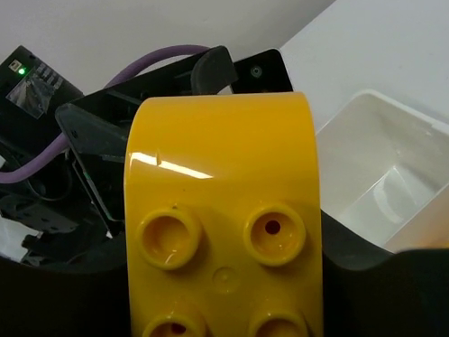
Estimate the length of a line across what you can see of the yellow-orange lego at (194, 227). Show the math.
True size ~ 3.9 cm
Edge pixels: (126, 230), (319, 224)
Apparent size = sqrt((319 - 126)**2 + (230 - 224)**2) = 193 px
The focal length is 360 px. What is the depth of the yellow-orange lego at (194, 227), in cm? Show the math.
Depth = focal length * true size / apparent size = 360 * 3.9 / 193 = 7.3 cm
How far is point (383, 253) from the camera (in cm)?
7.4
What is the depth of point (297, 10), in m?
0.683
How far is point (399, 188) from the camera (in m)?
0.326
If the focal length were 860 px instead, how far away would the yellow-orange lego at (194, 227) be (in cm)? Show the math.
Depth = focal length * true size / apparent size = 860 * 3.9 / 193 = 17.4 cm
